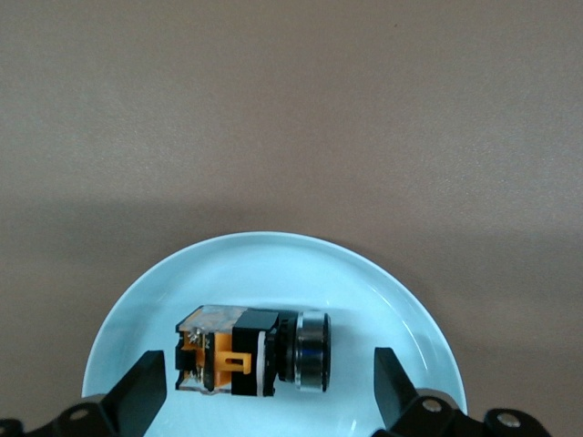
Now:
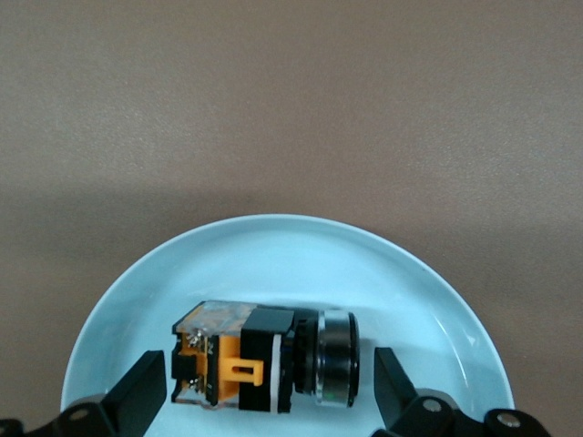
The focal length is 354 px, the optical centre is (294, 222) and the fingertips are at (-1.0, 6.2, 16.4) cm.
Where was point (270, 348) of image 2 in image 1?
[256, 343]
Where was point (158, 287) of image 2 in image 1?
[163, 294]
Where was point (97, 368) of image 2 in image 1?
[111, 365]
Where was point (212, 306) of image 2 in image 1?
[209, 309]
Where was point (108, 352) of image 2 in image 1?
[121, 351]
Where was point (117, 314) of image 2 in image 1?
[129, 318]
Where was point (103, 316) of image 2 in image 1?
[116, 320]
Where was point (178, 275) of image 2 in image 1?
[180, 284]
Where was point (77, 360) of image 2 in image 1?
[95, 359]
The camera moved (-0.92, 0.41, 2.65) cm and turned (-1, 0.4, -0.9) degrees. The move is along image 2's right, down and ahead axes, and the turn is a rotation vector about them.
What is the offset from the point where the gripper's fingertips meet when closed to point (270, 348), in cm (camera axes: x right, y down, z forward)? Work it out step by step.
Match in image 1: (256, 343)
Lens distortion: small
With the camera's turn undone = (256, 343) rotated by (1, -0.4, 0.9) degrees = (252, 336)
Disparity in x = 252 - 270 = -18 px
Pixels from centre = 252 - 294 = -42 px
Depth = (focal length × move right - pixels from centre × move ahead) / disparity = (354 × (-0.92) - (-42) × 2.65) / (-18) = (-325.68 - (-111.3)) / (-18) = -214.38 / (-18) = 11.9 cm
Right of the camera = (x - centre x) × depth / focal length = (270 - 294) × 11.9 / 354 = -0.8 cm
Down from the camera = (y - centre y) × depth / focal length = (348 - 222) × 11.9 / 354 = 4.2 cm
From the fingertips = (right, down, depth) - fingertips = (-0.8, 4.2, 11.9) - (-1.0, 6.2, 16.4) = (0.2, -2.0, -4.5) cm
Between the fingers? no
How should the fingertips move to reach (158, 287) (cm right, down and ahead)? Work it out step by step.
Match in image 1: (163, 294)
Lens distortion: small
With the camera's turn undone = (163, 294) rotated by (1, -0.4, 0.9) degrees = (160, 286)
Disparity in x = 160 - 158 = 2 px, too small to triangulate
Depth by eye ≈ 15.4 cm
Right of the camera = (x - centre x) × depth / focal length = (158 - 294) × 15.4 / 354 = -5.9 cm
Down from the camera = (y - centre y) × depth / focal length = (287 - 222) × 15.4 / 354 = 2.8 cm
From the fingertips = (right, down, depth) - fingertips = (-5.9, 2.8, 15.4) - (-1.0, 6.2, 16.4) = (-4.9, -3.4, -1.0) cm
Between the fingers? no
